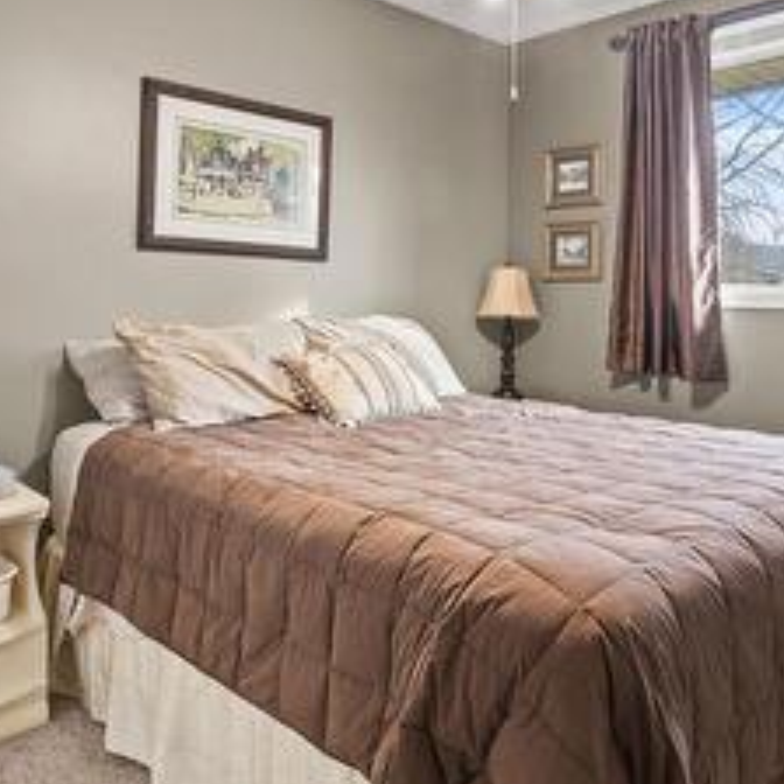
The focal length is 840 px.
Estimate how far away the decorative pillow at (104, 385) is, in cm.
276.8
